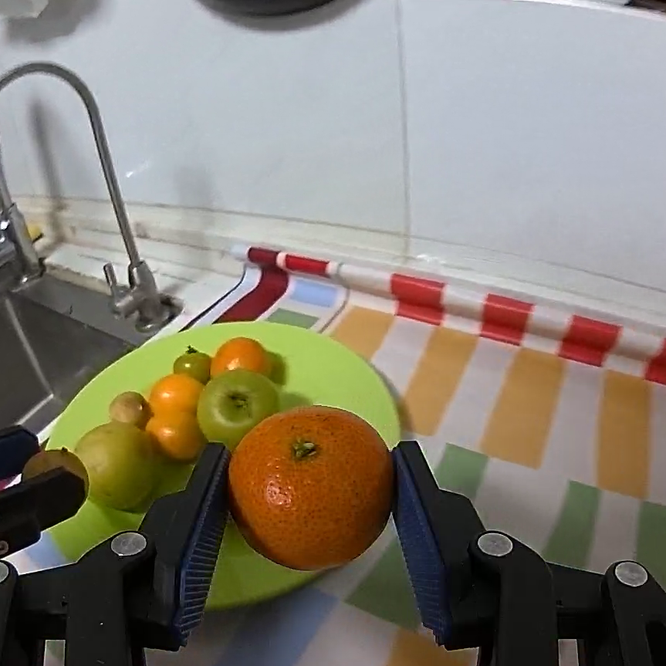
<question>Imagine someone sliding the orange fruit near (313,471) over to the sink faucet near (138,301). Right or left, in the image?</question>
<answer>left</answer>
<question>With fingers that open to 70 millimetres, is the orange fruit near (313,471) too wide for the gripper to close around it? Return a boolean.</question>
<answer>false</answer>
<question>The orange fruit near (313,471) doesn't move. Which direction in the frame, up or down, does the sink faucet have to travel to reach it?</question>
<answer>down</answer>
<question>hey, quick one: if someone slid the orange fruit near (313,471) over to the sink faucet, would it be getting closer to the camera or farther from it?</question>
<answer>farther</answer>
